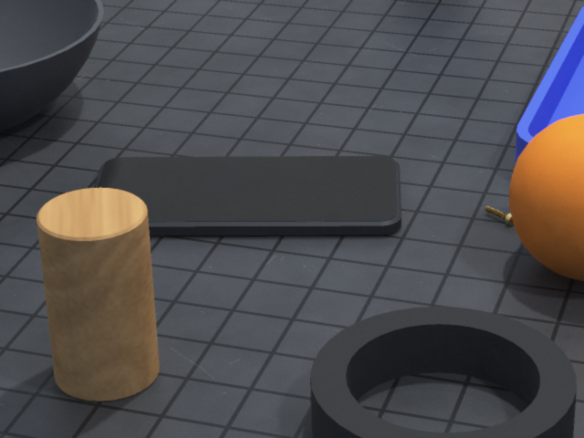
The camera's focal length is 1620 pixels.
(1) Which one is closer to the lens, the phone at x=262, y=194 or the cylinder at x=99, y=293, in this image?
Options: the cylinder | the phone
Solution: the cylinder
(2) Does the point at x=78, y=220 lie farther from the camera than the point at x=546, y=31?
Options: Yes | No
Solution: No
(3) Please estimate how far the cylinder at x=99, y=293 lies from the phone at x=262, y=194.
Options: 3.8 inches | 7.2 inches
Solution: 7.2 inches
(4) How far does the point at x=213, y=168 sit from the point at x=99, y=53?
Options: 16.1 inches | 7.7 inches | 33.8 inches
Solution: 7.7 inches
